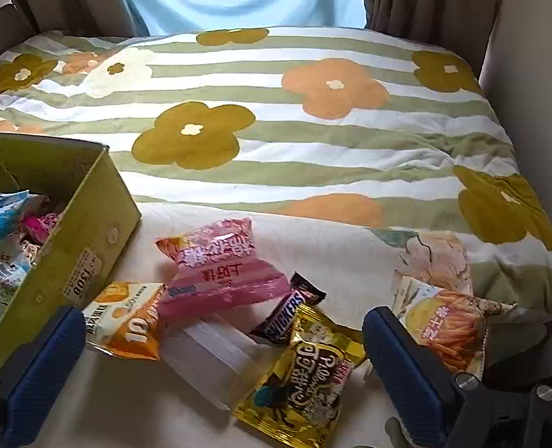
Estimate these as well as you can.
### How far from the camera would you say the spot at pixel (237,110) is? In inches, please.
31.9 in

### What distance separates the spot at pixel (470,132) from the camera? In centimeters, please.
70.8 cm

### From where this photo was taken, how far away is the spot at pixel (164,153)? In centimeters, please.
72.4 cm

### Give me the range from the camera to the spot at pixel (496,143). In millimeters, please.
677 mm

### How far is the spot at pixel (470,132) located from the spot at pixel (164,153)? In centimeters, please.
75.4 cm

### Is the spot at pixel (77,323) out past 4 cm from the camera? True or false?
true

